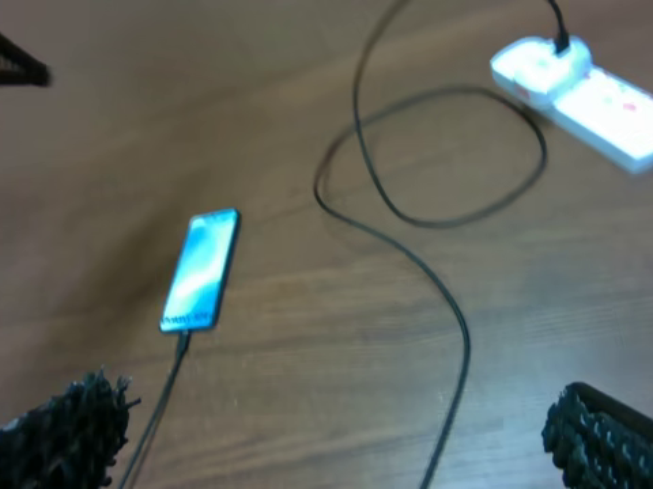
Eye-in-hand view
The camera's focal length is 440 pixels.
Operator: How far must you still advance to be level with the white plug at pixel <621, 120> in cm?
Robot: About 33.7 centimeters, forward only.
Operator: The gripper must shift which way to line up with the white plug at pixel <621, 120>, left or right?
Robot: Right, judging by the image.
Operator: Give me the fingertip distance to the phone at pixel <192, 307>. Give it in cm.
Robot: 43.9 centimeters in a straight line.
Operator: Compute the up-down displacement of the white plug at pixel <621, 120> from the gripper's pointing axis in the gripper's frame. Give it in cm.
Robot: 0.8 centimeters up in the wrist view.
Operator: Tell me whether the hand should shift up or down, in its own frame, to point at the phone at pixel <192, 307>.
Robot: Move down.
